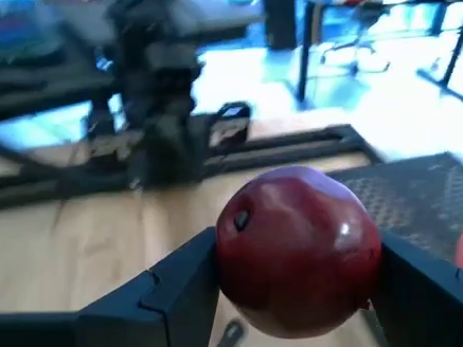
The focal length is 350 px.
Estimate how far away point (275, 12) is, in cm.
336.6
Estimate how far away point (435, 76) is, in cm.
326.0
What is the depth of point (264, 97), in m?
2.84
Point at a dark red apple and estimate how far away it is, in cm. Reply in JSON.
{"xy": [298, 236], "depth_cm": 8.3}
